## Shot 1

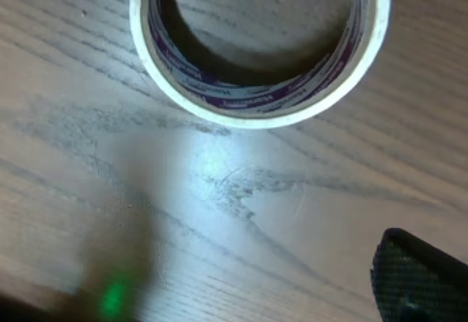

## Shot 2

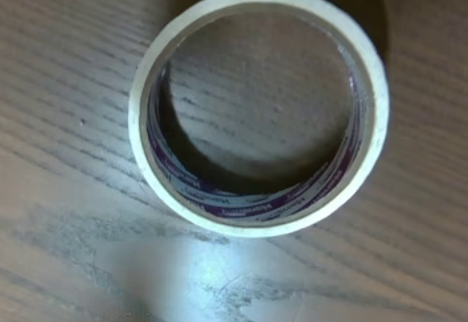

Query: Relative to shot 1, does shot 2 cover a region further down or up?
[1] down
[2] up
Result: 2
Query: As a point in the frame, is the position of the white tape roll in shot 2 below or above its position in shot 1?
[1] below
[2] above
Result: 1
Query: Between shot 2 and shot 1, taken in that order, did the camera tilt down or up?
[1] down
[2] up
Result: 1
